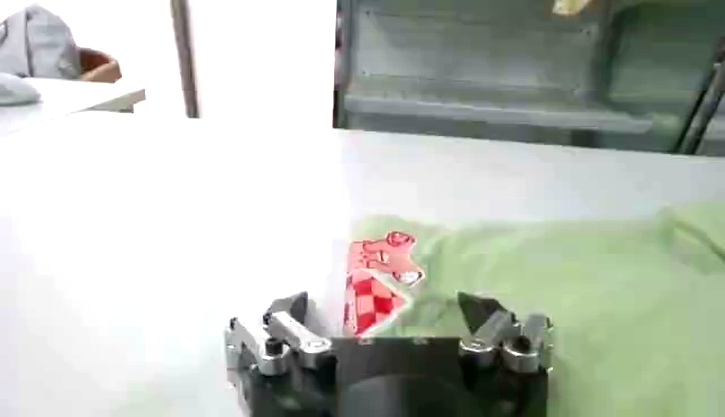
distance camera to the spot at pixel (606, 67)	1321 millimeters
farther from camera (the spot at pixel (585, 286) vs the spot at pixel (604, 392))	The spot at pixel (585, 286)
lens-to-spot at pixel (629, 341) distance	201 millimeters
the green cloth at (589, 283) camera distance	243 millimeters
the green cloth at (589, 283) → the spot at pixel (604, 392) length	86 millimeters
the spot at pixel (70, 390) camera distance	164 millimeters
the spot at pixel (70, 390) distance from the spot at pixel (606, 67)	1638 millimeters
